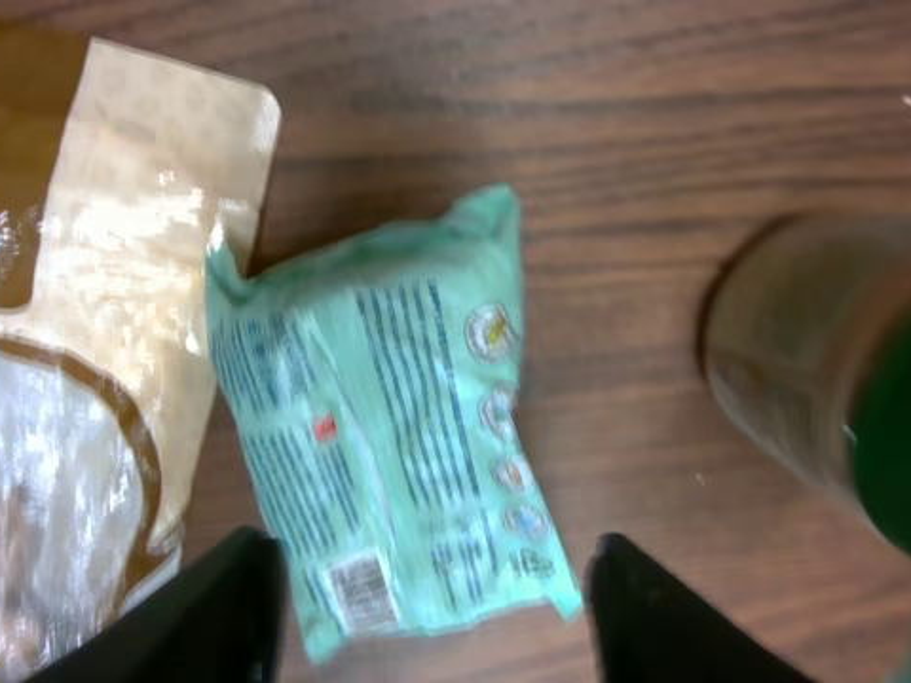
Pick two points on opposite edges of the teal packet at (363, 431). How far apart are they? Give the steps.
True span: about 6.6 cm
Edge pixels: (246, 452), (513, 405)
Apparent span = sqrt((513 - 246)^2 + (452 - 405)^2) = 271 px
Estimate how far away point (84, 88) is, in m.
0.13
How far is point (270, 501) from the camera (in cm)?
15.8
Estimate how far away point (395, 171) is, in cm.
15.4
